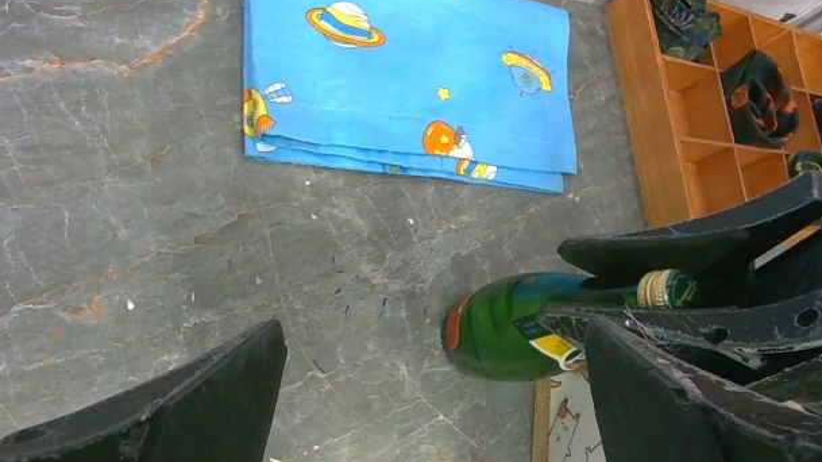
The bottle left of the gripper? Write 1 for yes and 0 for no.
0
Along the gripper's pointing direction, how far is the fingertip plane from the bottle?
8.8cm
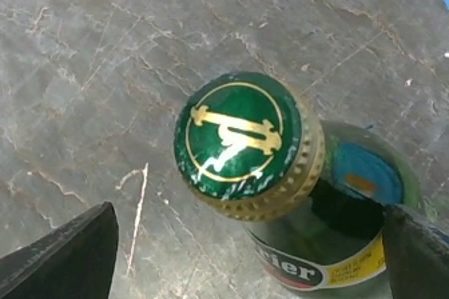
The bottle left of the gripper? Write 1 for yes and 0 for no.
0
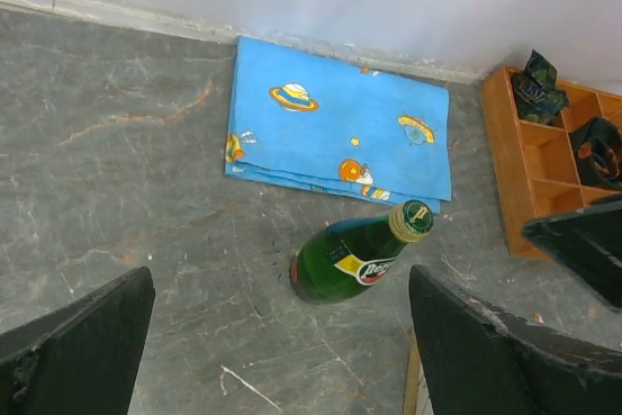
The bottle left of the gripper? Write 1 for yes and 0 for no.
0
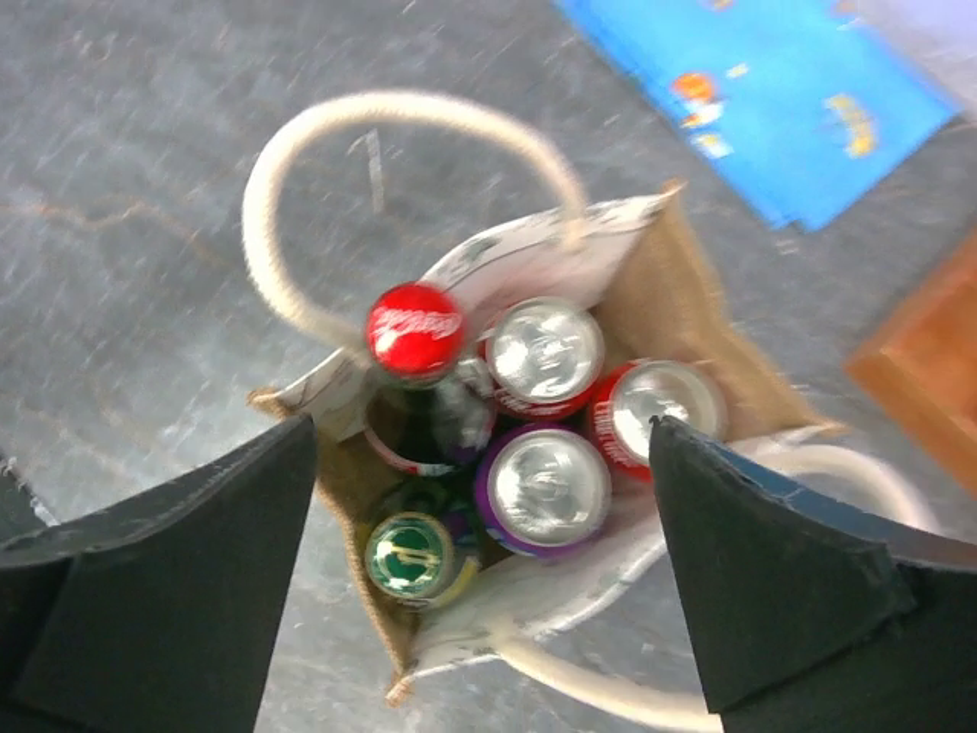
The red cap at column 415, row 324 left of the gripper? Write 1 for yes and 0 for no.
1
